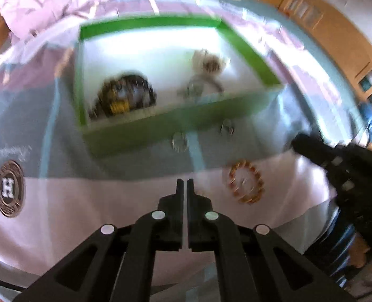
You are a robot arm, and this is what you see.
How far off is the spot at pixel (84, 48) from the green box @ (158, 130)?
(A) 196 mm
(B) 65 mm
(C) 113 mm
(A)
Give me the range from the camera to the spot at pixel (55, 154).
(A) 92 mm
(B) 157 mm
(B)
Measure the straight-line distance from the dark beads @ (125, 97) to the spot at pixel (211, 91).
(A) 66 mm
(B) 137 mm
(B)
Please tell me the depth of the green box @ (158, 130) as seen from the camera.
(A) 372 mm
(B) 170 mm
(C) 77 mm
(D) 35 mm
(B)
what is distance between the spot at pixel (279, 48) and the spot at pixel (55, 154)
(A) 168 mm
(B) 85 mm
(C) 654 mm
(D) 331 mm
(C)
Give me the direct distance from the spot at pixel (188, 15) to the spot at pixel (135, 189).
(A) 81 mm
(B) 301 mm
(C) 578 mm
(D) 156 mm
(B)
